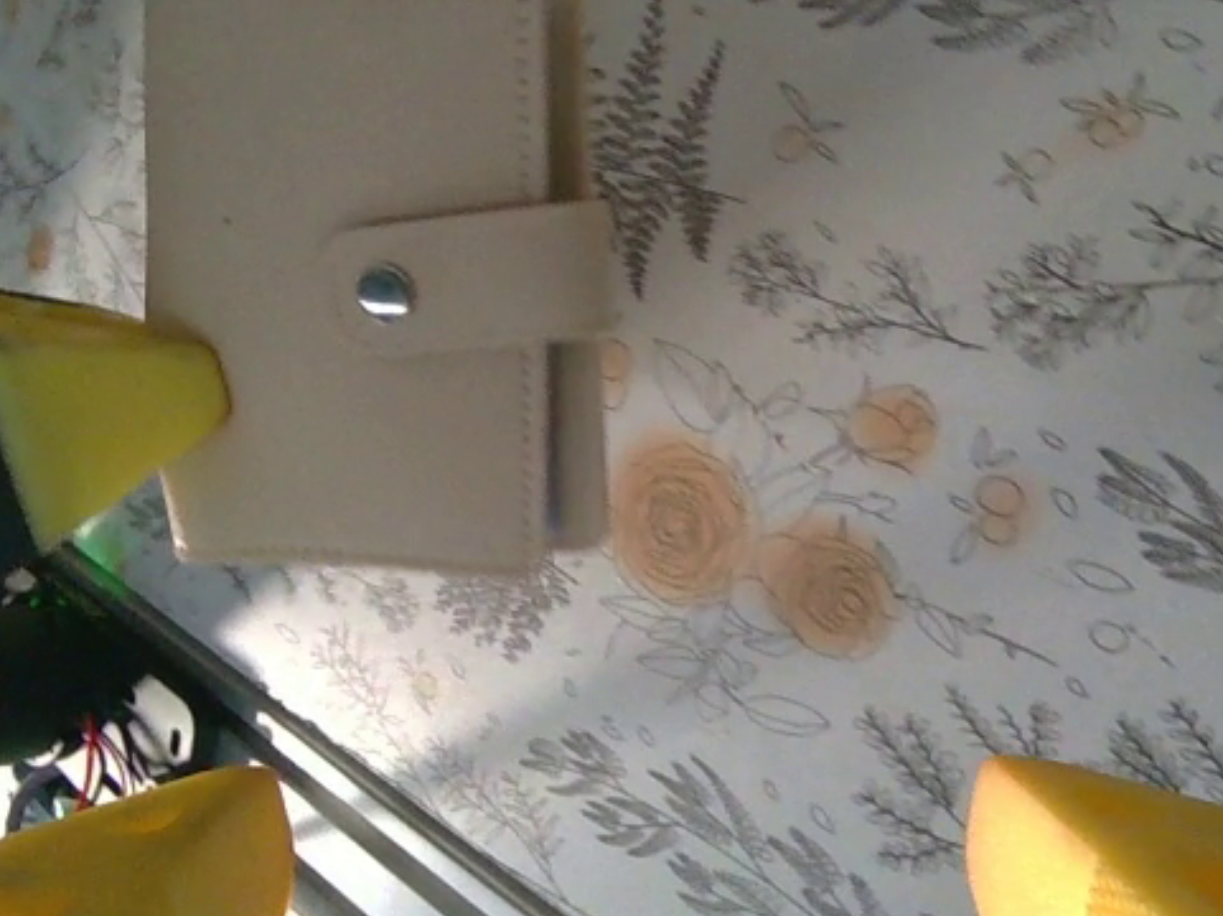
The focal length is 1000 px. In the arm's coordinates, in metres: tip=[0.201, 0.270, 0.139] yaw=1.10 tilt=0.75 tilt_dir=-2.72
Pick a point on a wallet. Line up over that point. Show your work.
Wallet: at (382, 230)
Where the gripper would land: (1001, 610)
Error right in the image ≈ -0.069 m
Error up in the image ≈ 0.070 m
Image right, in the arm's axes = (cos(yaw), sin(yaw)) = (cos(1.10), sin(1.10)) = (0.454, 0.891)
Image up, in the arm's axes = (-sin(yaw), cos(yaw)) = (-0.891, 0.454)
Move = error right × image right + error up × image up = -0.069 × (0.454, 0.891) + 0.070 × (-0.891, 0.454) = (-0.094, -0.030) m
Target = tip + move = (0.201, 0.270) + (-0.094, -0.030) = (0.107, 0.240) m
Length of the move = √((-0.094)² + (-0.030)²) = 0.099 m
Already lined up (within 0.02 m)? 0.099 ≥ 0.02, so no
